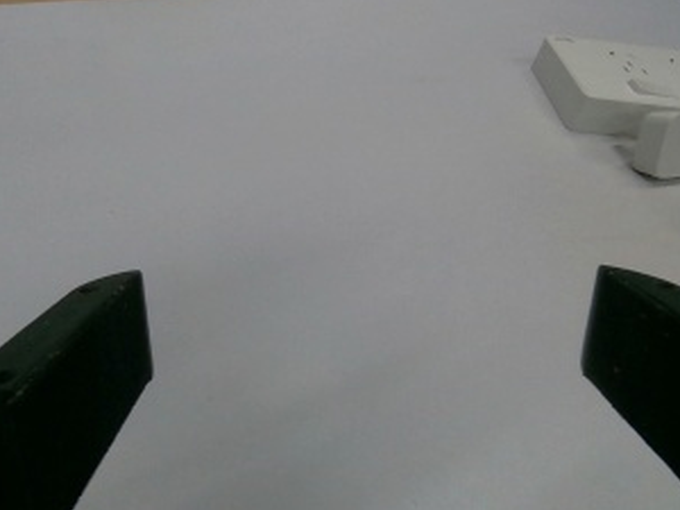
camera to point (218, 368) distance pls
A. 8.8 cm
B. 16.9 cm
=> B.
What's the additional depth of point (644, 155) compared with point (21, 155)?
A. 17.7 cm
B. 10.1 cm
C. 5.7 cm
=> C.
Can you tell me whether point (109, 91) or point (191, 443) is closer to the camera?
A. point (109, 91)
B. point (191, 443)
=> B.
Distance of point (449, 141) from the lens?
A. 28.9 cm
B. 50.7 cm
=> A.
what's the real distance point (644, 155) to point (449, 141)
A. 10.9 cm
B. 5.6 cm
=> A.
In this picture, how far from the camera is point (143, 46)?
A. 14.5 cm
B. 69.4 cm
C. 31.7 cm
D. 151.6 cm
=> C.
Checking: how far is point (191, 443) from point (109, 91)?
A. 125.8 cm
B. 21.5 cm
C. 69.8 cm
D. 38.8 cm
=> B.
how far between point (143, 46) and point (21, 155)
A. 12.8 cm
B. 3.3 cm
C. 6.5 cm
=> A.
